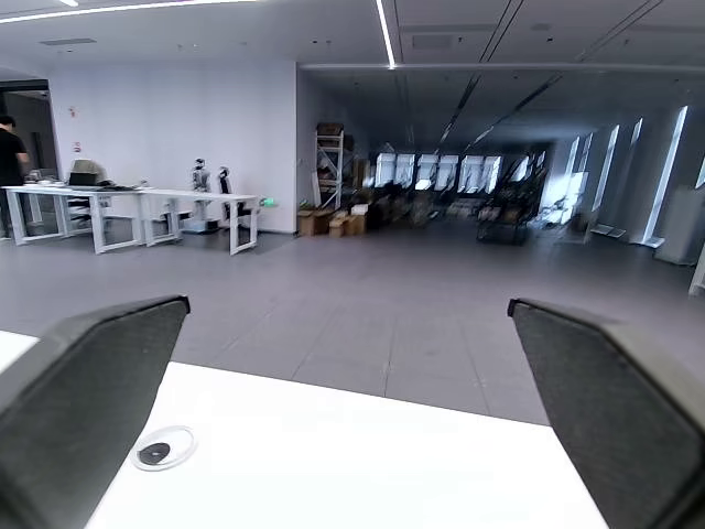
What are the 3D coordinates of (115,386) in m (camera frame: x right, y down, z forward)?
(-0.046, 0.020, 0.066)

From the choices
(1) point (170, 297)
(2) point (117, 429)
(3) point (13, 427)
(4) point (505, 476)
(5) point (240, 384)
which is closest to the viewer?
(3) point (13, 427)

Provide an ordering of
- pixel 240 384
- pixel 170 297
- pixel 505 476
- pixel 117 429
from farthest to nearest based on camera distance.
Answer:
pixel 240 384
pixel 505 476
pixel 170 297
pixel 117 429

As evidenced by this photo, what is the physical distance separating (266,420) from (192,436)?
7.5 cm

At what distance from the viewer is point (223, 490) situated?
11.55 inches

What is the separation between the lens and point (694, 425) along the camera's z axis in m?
0.04

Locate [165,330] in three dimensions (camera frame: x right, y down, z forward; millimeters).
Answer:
(-47, 12, 85)

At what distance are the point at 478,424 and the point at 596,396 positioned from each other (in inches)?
14.65

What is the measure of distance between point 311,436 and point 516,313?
319mm

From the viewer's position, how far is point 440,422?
0.39 metres

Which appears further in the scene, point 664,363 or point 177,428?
point 177,428

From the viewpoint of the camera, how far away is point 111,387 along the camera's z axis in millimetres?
65

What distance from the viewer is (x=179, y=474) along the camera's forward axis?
30.7 centimetres

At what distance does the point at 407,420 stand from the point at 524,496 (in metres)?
0.13

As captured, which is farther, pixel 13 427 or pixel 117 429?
pixel 117 429

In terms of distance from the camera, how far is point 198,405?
0.40 metres

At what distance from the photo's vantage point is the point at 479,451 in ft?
1.15

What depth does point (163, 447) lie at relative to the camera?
335mm

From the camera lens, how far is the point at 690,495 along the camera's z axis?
0.04 meters

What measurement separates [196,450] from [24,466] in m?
0.34

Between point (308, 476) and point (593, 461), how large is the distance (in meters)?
0.30

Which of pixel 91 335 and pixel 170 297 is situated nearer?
pixel 91 335

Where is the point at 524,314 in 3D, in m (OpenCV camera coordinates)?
(0.045, 0.008, 0.088)
